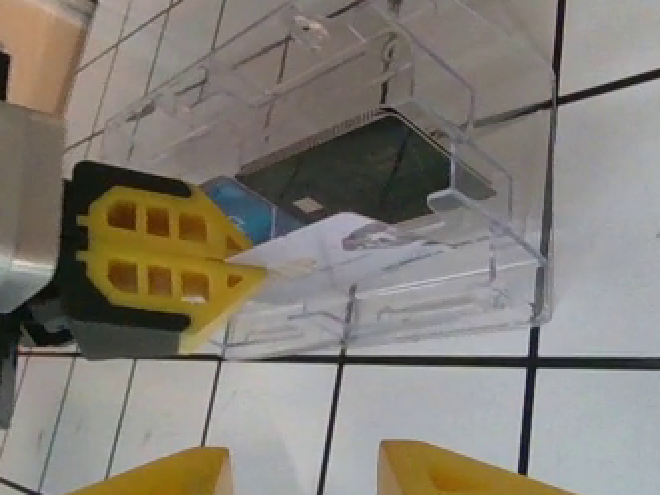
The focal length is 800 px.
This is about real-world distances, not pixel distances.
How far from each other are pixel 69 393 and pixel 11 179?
43.0 cm

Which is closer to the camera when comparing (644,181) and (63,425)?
(644,181)

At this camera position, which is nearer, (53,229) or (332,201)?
(53,229)

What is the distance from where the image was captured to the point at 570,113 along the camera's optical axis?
298 millimetres

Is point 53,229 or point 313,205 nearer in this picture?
point 53,229

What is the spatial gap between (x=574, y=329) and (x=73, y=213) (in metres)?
0.167

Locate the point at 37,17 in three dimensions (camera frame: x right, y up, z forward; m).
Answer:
(-0.339, 0.266, 0.881)

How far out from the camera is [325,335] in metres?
0.365

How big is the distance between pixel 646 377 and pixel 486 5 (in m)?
0.183

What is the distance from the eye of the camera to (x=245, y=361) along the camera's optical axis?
412mm

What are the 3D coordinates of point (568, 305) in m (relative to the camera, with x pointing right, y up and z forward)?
(0.080, -0.019, 0.274)

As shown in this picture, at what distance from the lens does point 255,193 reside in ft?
1.059

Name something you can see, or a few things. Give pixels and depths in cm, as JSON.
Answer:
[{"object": "pale card", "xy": [325, 241], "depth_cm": 25.1}]

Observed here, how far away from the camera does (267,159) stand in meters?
0.303

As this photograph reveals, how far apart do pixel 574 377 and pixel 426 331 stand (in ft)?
0.221

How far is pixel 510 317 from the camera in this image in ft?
0.952

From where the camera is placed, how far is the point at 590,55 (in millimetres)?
299

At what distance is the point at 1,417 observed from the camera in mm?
227
